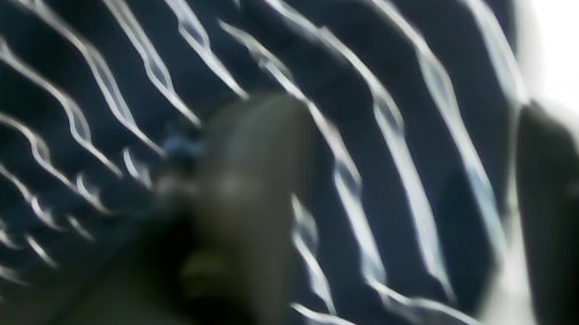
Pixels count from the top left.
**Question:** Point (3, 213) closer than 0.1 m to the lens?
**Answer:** no

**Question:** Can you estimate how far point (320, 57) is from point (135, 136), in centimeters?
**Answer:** It's about 9.2 cm.

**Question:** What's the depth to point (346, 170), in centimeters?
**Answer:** Depth: 24.5 cm.

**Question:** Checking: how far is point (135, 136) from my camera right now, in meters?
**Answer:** 0.258 m from the camera.

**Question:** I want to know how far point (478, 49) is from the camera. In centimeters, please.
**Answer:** Approximately 21.4 cm.

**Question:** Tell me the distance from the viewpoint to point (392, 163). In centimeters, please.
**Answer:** That's 23.5 cm.

